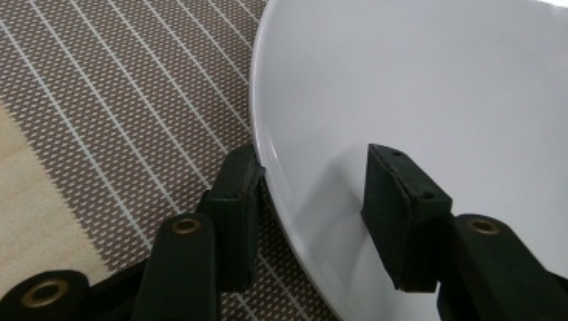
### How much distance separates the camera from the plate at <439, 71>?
0.154 m

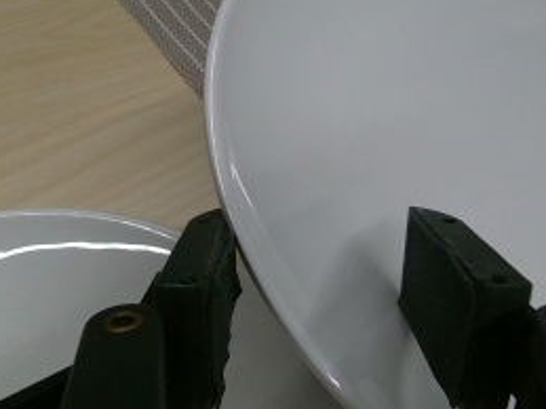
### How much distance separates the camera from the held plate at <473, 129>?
0.142 m

